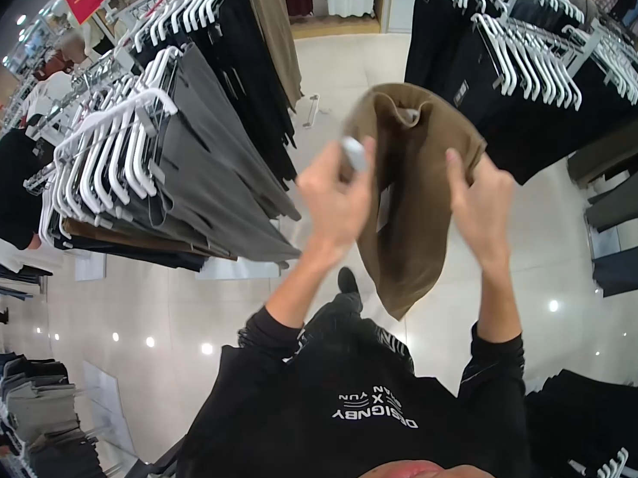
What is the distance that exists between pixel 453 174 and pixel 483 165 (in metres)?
0.04

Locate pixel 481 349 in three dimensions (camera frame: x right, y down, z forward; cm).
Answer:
(26.5, 18.5, 34.8)

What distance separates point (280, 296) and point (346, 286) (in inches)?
49.83

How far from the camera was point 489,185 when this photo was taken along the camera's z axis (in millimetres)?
217

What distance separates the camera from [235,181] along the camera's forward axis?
734mm

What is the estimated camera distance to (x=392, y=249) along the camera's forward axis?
1.928 ft

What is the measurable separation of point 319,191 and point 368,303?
1.41 meters

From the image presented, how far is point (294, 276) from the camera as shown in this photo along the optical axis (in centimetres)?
34.2

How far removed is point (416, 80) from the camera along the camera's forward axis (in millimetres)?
1246

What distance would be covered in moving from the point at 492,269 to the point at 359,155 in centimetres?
19.2

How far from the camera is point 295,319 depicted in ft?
1.18

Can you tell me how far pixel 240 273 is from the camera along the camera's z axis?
66.34 inches

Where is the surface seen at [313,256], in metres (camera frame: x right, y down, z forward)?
(-0.006, 0.021, 0.320)

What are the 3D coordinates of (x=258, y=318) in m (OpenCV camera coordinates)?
(-0.095, 0.122, 0.390)

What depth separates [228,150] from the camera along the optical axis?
2.339ft

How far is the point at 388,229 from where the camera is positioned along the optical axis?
1.763 ft
